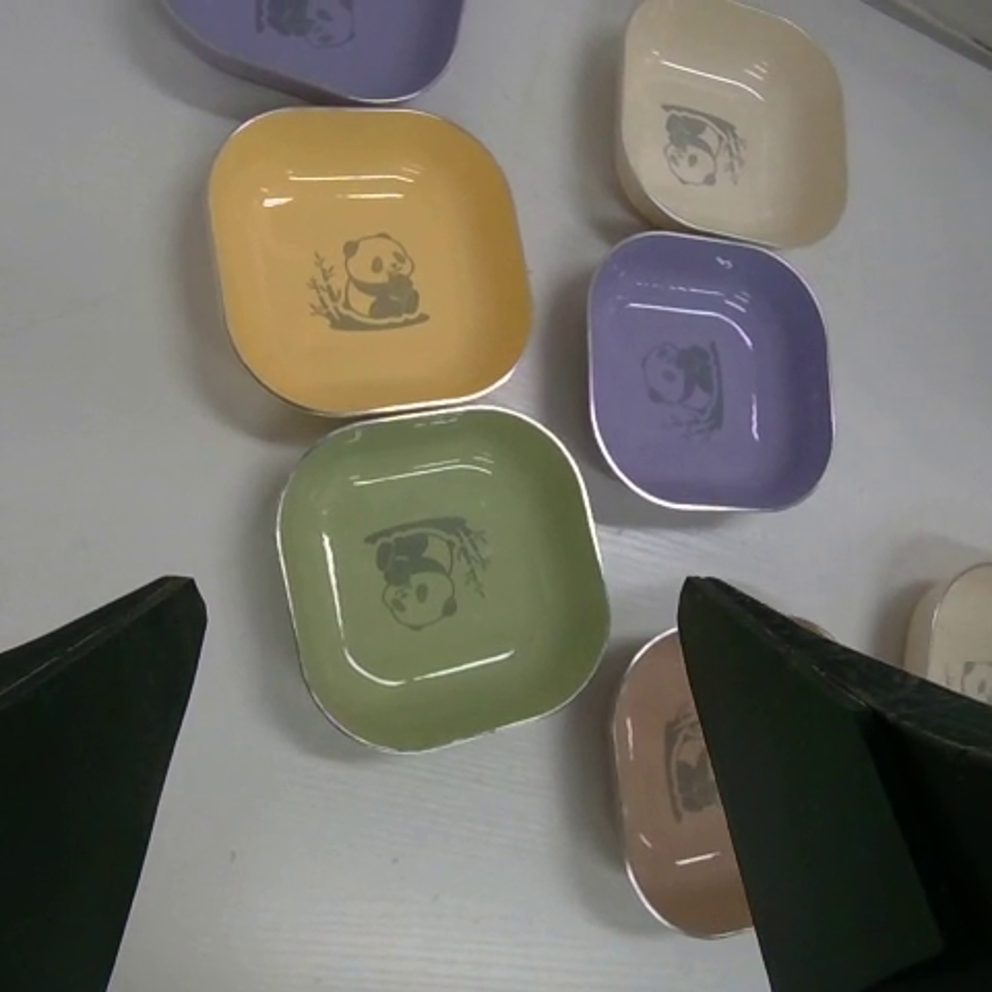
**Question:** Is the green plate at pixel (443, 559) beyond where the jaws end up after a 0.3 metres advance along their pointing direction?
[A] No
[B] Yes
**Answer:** A

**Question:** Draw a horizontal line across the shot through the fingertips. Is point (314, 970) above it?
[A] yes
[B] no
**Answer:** B

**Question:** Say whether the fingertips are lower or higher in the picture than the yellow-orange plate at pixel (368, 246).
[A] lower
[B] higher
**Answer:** A

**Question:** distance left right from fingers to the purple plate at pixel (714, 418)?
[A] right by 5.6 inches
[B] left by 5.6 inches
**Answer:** A

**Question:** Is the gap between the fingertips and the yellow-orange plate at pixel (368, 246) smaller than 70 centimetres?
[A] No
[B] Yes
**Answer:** B

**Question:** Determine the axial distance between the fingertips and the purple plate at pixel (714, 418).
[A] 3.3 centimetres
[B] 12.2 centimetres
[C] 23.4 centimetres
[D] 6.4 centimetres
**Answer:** C

